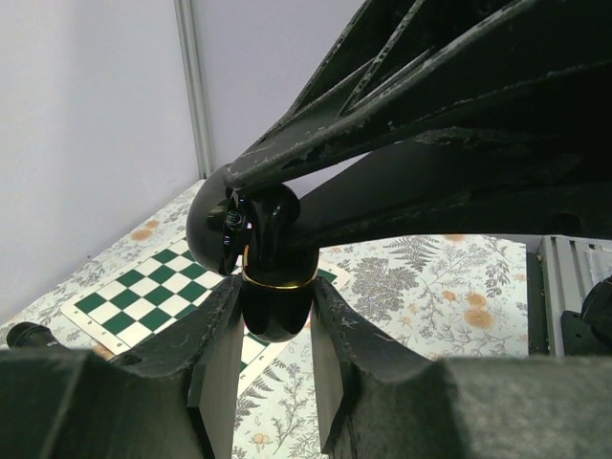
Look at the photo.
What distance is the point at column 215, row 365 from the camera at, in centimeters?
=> 8.5 cm.
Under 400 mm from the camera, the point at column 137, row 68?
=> No.
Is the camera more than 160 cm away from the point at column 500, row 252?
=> No.
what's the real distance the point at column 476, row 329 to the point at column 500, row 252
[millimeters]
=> 206 mm.
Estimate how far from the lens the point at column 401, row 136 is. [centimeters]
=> 9.7 cm.
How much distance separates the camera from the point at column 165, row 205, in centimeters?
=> 88.3 cm.
